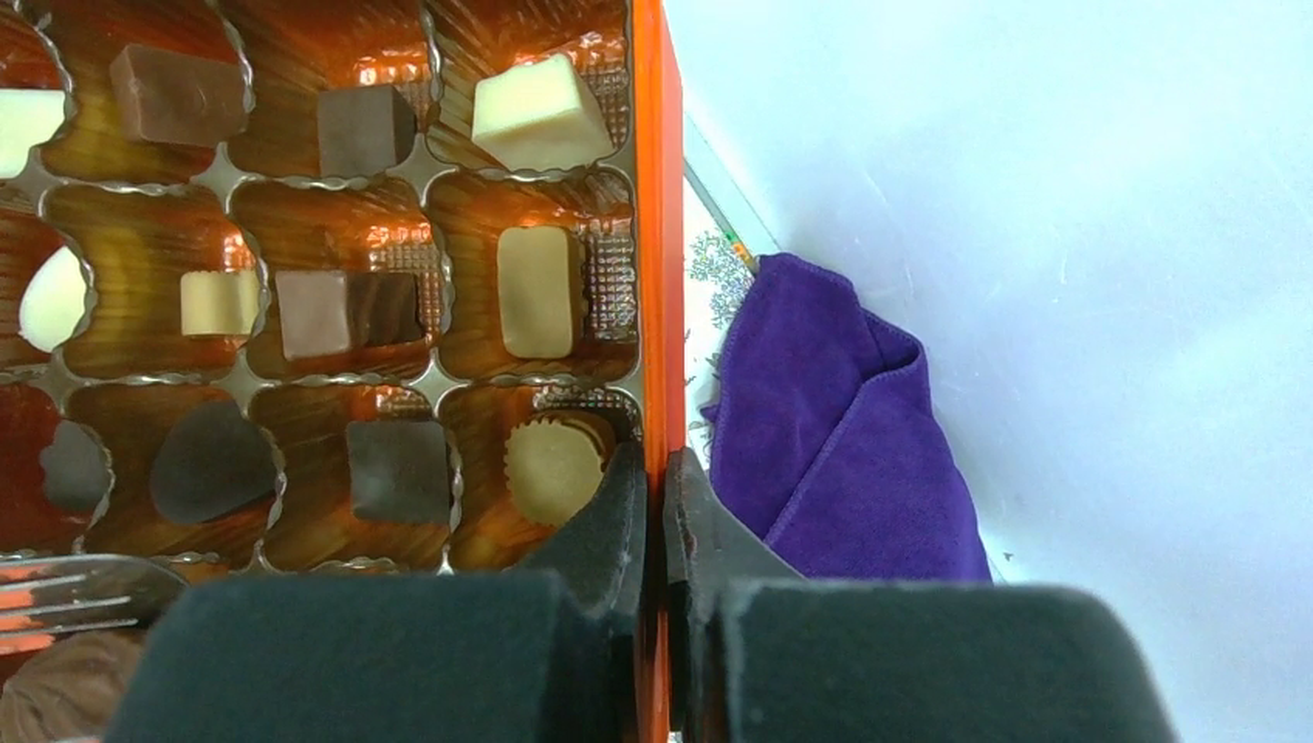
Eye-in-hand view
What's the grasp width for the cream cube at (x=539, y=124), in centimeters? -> Maybe 2.9 cm.
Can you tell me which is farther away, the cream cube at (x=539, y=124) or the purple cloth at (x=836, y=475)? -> Looks like the purple cloth.
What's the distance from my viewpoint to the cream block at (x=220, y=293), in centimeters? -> Somewhere near 16.8 cm.
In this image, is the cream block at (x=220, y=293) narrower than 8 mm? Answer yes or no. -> No.
